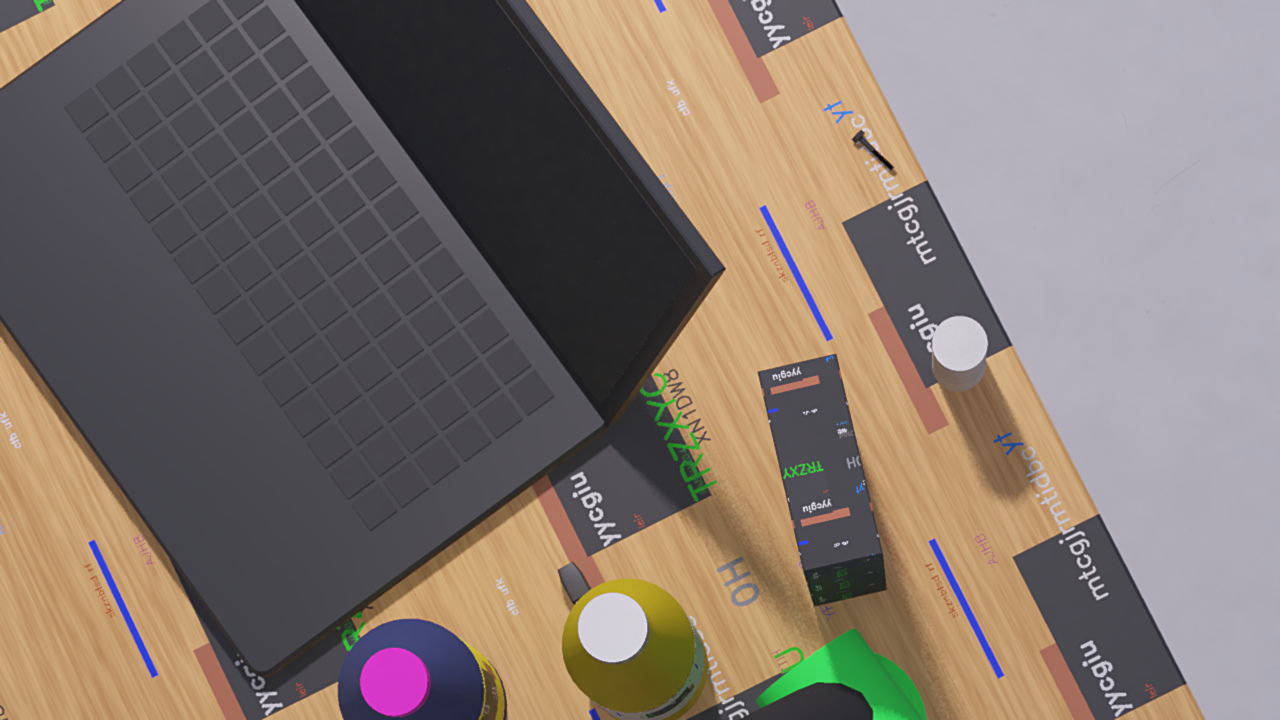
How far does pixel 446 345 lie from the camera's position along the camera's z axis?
6.992 feet

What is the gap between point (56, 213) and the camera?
2154mm

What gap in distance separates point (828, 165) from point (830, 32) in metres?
0.07

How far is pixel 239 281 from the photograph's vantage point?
214.2 cm

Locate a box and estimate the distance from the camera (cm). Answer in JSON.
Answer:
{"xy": [823, 479], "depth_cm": 194.1}

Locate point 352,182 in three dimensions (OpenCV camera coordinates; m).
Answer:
(-0.142, -0.088, 2.147)

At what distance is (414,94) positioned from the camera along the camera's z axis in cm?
210.2

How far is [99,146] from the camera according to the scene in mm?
2157

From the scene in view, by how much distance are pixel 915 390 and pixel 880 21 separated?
39.22 inches

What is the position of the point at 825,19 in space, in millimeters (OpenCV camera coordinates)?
(92, -169, 2155)

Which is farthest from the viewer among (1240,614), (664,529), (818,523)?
(1240,614)

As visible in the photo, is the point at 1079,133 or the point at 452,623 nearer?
the point at 452,623

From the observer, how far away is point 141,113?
7.079 feet

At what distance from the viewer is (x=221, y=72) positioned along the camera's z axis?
2.16 m

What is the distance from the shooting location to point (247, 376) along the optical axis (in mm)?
2136

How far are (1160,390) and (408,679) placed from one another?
120.3 cm

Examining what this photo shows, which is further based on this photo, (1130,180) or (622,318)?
(1130,180)

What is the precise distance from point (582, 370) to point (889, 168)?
0.18 m
